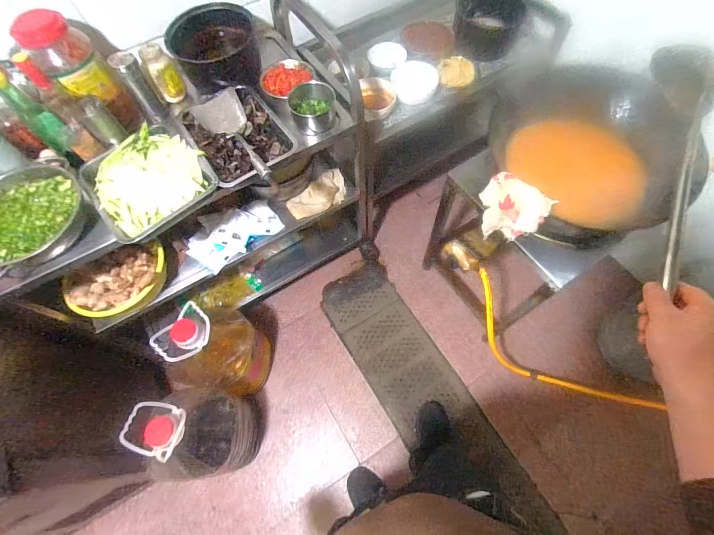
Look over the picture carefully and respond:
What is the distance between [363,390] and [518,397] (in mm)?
605

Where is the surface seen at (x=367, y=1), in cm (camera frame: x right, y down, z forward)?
(3.7, -96.2, 126.5)

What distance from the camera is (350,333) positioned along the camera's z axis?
1.510 m

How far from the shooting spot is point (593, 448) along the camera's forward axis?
1.212 meters

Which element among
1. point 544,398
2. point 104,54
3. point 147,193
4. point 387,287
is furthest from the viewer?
point 387,287

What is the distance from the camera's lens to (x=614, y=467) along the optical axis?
116.6 cm

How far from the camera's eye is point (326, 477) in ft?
4.087

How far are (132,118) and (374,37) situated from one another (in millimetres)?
850

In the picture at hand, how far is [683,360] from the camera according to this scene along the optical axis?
38.9 centimetres

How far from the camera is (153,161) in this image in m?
0.800

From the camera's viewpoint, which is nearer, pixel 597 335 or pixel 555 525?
pixel 555 525

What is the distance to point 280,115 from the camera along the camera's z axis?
90.1 centimetres

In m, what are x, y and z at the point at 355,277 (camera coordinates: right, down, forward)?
(-0.006, 0.046, 1.589)

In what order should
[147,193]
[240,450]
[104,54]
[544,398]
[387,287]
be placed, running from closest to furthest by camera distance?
[147,193]
[104,54]
[240,450]
[544,398]
[387,287]

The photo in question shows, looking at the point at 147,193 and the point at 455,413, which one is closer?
the point at 147,193

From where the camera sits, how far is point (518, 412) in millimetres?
1345

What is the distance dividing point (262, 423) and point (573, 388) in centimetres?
116.9

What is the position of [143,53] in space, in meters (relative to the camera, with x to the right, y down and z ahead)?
(-0.547, -0.549, 0.895)

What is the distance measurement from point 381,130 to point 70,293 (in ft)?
3.181

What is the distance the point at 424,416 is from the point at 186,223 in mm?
1079

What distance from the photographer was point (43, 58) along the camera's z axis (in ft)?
2.493

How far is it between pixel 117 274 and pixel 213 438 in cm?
52.4

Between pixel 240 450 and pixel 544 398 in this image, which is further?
pixel 544 398
